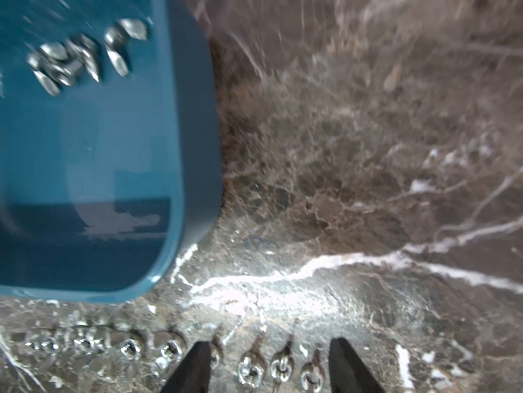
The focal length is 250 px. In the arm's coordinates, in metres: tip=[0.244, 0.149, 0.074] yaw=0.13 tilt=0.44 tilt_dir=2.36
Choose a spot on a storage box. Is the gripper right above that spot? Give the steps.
Storage box: pixel (190, 146)
Where the gripper would land: (295, 286)
Offset right in the image ~ -0.038 m
Offset up in the image ~ 0.077 m
Image right, in the arm's axes = (cos(yaw), sin(yaw)) = (cos(0.13), sin(0.13)) = (0.992, 0.130)
Image up, in the arm's axes = (-sin(yaw), cos(yaw)) = (-0.130, 0.992)
Move = offset right * image right + offset up * image up = -0.038 * (0.992, 0.130) + 0.077 * (-0.130, 0.992) = (-0.048, 0.071) m
Goal = tip + move = (0.244, 0.149) + (-0.048, 0.071) = (0.196, 0.220) m
Length of the move = sqrt((-0.048)**2 + 0.071**2) = 0.086 m
Lined up (within 0.02 m)? 0.086 >= 0.02, so no
